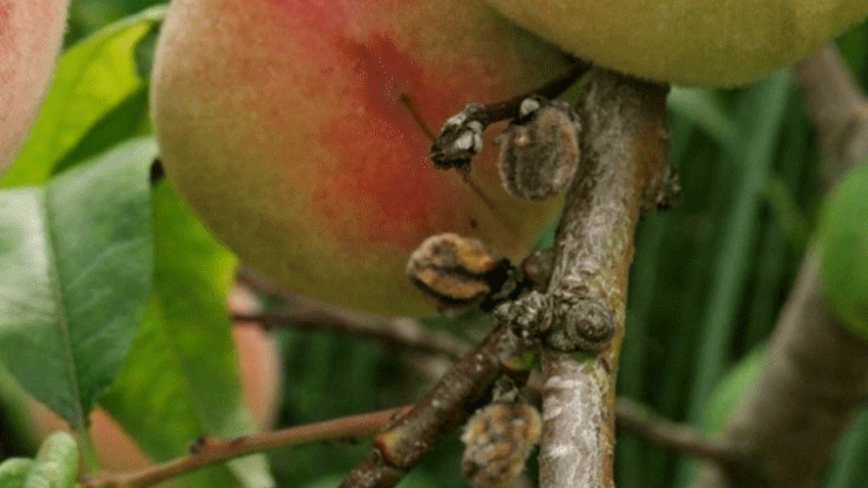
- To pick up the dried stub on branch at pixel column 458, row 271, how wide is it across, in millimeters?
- about 9 mm
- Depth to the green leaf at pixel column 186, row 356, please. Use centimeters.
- about 40.2 cm
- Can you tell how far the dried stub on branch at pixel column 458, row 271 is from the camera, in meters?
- about 0.308 m
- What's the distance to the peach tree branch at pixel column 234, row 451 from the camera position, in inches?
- about 13.5 in
